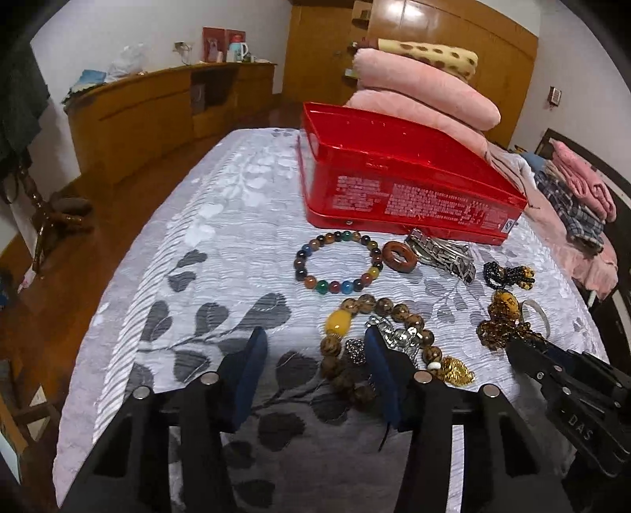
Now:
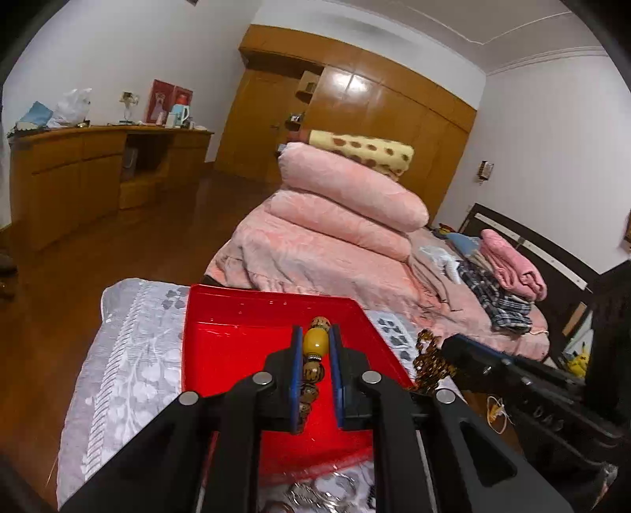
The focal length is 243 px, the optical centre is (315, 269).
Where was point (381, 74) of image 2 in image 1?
[436, 0]
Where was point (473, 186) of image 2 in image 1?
[543, 111]
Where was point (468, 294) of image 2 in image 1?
[544, 199]
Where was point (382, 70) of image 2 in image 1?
out of view
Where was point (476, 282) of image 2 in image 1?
[551, 191]
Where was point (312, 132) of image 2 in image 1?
[380, 40]
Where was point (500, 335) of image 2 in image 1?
[574, 248]
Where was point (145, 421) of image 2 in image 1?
[257, 183]
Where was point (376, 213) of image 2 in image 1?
[451, 108]
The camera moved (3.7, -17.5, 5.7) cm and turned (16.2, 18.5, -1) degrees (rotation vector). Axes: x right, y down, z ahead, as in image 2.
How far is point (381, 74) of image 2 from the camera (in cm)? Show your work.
Match in image 1: (436, 0)
Lens distortion: too large to triangulate
Depth by eye ≈ 241.6 cm
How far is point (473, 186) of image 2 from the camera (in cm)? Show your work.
Match in image 1: (543, 111)
Lens distortion: too large to triangulate
Depth by eye ≈ 253.8 cm
